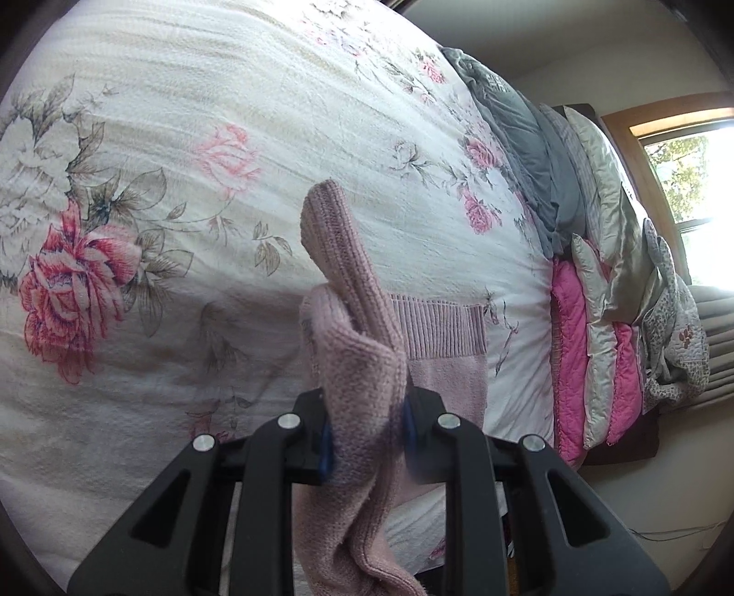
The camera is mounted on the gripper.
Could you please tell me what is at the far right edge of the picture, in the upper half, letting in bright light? A window.
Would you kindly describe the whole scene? A black two-fingered gripper is holding a pink knitted garment over a bed covered in a white sheet with pink flowers and grey leaves. To the right are piles of folded bedding in grey, white and bright pink, near a wood-framed window with daylight coming through.
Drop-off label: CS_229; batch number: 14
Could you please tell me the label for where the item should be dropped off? The drop-off label is CS_229.
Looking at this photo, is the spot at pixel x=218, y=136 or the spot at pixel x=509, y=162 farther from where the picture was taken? the spot at pixel x=509, y=162
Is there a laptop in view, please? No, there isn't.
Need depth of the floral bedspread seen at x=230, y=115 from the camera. approximately 0.207 m
